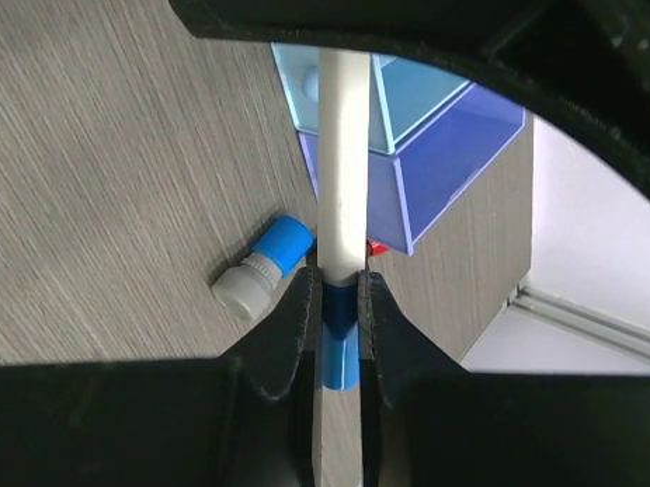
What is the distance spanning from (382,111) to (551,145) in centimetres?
41.8

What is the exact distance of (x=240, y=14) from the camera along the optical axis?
109mm

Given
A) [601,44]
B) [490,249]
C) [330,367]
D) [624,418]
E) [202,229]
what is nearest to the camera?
[624,418]

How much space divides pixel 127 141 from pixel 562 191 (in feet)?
1.791

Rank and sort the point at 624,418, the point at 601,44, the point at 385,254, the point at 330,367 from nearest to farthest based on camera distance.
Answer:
the point at 624,418 → the point at 601,44 → the point at 330,367 → the point at 385,254

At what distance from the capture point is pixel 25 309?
25.8 centimetres

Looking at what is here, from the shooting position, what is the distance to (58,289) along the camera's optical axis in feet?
0.874

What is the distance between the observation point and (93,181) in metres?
0.261

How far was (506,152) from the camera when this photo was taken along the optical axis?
57.9 centimetres

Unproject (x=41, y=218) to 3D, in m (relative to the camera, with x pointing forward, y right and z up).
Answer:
(0.250, -0.126, 0.011)

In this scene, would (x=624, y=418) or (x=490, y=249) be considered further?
(x=490, y=249)

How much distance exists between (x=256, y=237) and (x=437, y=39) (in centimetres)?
27.7

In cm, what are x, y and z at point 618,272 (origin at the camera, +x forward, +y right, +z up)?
(67.4, 37.0, -3.8)

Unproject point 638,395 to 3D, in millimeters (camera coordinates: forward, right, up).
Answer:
(33, 19, -9)

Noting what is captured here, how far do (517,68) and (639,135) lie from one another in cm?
1.8

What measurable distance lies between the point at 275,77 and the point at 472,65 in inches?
10.17

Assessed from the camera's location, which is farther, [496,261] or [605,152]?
[496,261]

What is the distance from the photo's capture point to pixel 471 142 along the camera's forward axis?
418 mm

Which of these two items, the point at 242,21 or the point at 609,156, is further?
the point at 242,21

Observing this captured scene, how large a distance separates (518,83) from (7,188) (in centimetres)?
22.8

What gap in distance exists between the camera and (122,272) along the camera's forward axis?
288 mm

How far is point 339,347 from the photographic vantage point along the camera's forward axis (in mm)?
139

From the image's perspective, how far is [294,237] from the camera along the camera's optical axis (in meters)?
0.339
